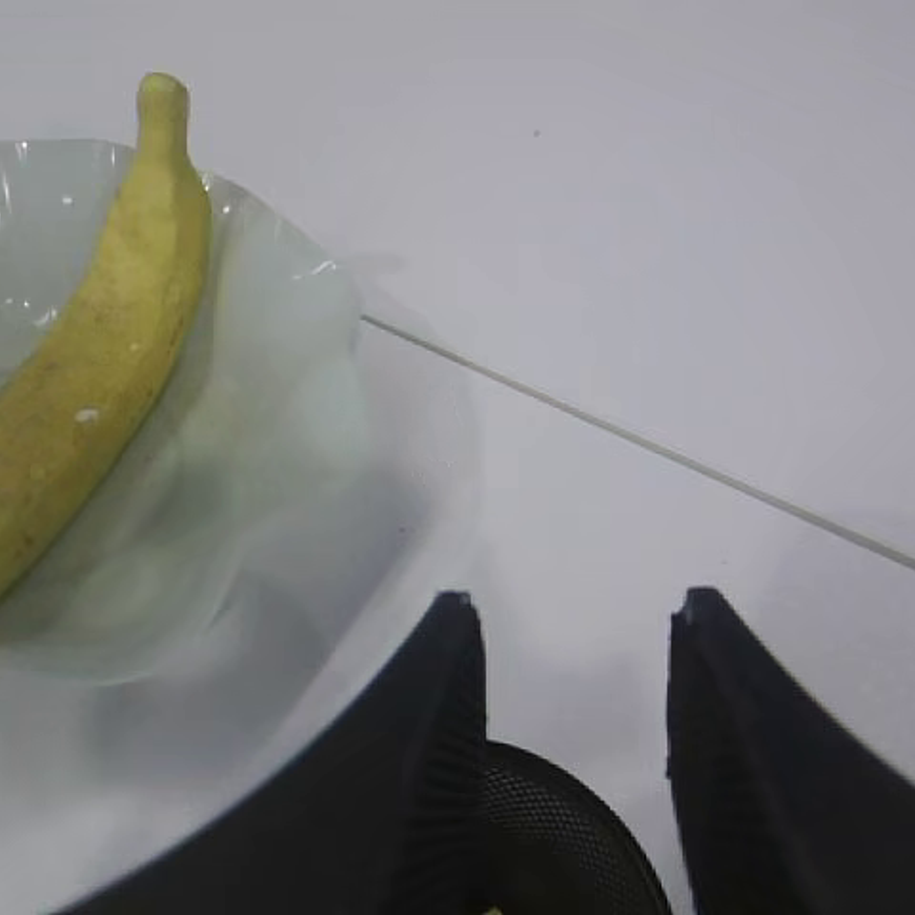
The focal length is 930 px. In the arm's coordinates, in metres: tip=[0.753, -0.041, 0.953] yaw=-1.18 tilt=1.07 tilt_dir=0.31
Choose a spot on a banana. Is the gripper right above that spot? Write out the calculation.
Banana: pixel (84, 344)
Going straight down, the gripper lands at: (500, 800)
Offset right in the picture ≈ -0.137 m
Offset up in the picture ≈ 0.157 m
Picture right, in the arm's axes = (cos(yaw), sin(yaw)) = (cos(-1.18), sin(-1.18)) = (0.381, -0.925)
Picture up, in the arm's axes = (-sin(yaw), cos(yaw)) = (0.925, 0.381)
Move = offset right × picture right + offset up × picture up = -0.137 × (0.381, -0.925) + 0.157 × (0.925, 0.381) = (0.093, 0.187) m
New position = tip + move = (0.753, -0.041) + (0.093, 0.187) = (0.846, 0.146) m
Distance to move = √(0.093² + 0.187²) = 0.209 m
Lined up (within 0.02 m)? 0.209 ≥ 0.02, so no
